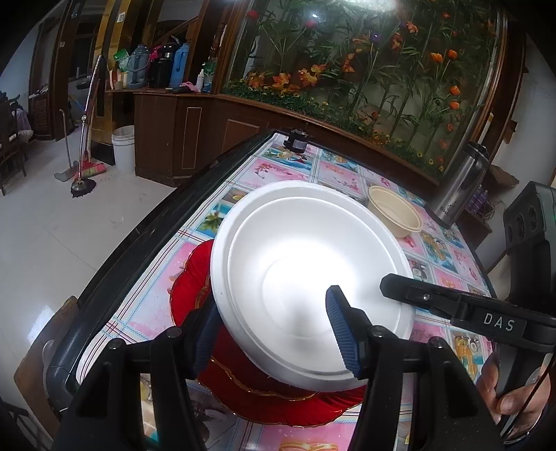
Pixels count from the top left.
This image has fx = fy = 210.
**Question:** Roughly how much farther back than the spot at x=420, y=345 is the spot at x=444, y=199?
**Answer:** Relative to the spot at x=420, y=345, the spot at x=444, y=199 is further back by 46.7cm.

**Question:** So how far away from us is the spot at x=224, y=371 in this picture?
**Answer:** The spot at x=224, y=371 sits 13.1cm from the camera.

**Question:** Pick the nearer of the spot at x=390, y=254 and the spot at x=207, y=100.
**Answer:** Between the spot at x=390, y=254 and the spot at x=207, y=100, the one that comes first in depth is the spot at x=390, y=254.

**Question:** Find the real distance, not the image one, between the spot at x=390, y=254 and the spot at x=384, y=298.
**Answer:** The spot at x=390, y=254 and the spot at x=384, y=298 sit about 3.8cm from each other.

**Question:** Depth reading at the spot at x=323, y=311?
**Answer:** Along the camera's viewing axis, the spot at x=323, y=311 is 15.8cm out.

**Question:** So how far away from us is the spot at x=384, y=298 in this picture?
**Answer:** From the lens, the spot at x=384, y=298 is about 15.0cm away.

